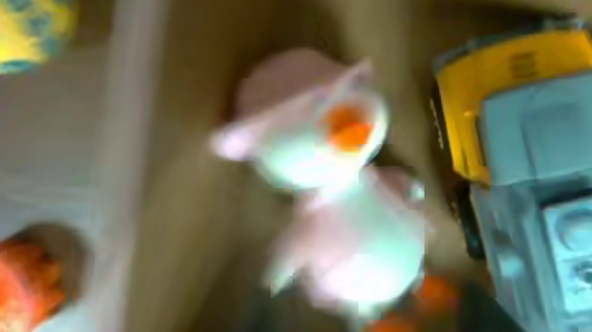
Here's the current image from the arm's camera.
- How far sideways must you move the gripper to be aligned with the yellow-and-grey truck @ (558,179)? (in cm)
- right by 5.8cm
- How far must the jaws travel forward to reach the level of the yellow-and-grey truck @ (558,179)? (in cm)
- 4.0cm
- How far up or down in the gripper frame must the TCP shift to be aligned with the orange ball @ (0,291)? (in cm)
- down by 8.4cm
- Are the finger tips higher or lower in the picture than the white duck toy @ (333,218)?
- lower
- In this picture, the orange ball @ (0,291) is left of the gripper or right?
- left
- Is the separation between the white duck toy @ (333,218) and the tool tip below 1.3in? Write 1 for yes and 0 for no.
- 0
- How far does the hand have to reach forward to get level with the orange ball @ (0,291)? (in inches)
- 3.8in
